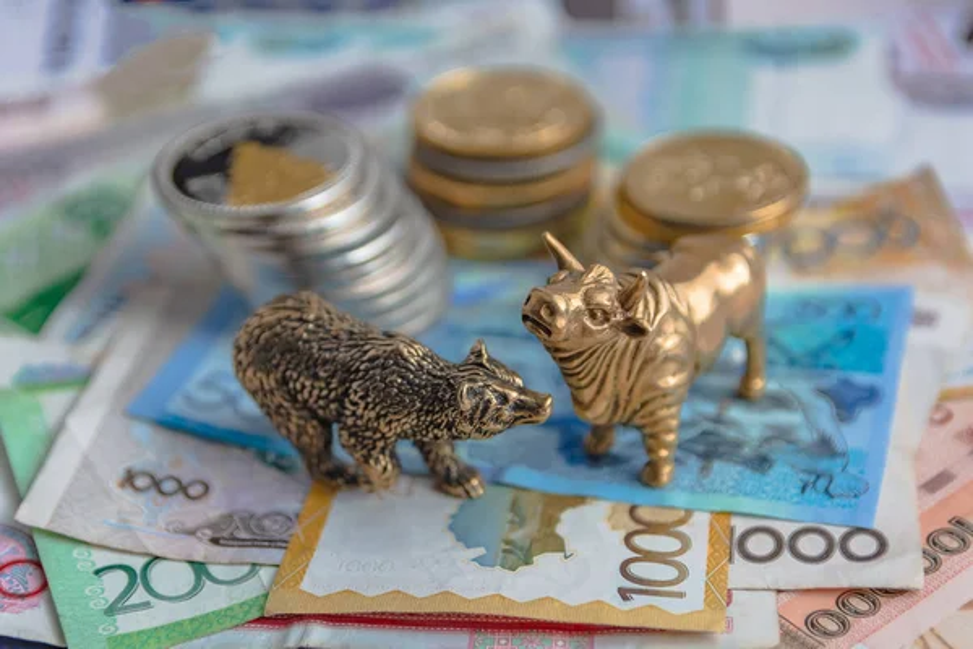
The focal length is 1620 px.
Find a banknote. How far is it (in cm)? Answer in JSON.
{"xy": [714, 445], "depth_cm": 27.7}
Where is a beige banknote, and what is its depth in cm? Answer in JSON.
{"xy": [506, 558], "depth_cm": 25.9}
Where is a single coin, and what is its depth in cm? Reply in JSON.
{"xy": [214, 154], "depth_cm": 30.7}
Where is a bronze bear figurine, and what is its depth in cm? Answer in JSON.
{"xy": [373, 395], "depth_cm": 25.2}
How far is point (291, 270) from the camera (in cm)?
29.4
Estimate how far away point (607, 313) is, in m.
0.24
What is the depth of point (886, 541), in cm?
25.9
